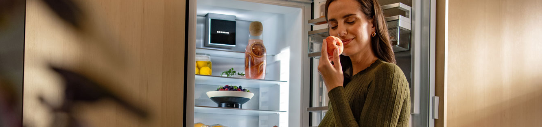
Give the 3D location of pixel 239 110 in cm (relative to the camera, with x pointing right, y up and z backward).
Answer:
(-16, -24, -268)

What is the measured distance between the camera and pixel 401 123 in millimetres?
1337

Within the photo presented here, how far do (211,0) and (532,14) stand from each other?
1.43 metres

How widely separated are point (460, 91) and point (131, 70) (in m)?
1.36

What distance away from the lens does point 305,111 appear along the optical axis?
2.69 m

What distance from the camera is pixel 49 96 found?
2124 millimetres

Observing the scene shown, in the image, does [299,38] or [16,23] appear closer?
[16,23]

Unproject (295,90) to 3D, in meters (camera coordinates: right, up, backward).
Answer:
(0.12, -0.14, -2.75)

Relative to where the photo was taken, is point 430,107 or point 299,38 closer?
point 430,107

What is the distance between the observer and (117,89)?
2.24 metres

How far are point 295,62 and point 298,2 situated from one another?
1.01ft

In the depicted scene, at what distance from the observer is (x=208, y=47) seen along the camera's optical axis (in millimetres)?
2868

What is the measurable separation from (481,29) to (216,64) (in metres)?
1.40

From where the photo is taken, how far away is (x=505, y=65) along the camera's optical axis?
2.29m

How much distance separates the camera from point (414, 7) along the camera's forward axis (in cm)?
213

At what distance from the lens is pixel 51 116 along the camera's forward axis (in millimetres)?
2112

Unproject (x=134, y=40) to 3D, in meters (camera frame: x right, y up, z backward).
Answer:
(-0.59, 0.10, -2.28)

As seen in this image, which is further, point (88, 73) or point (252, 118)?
point (252, 118)

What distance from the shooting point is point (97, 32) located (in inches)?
87.5

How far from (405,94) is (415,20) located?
0.83 meters

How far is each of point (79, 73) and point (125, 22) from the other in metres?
0.29
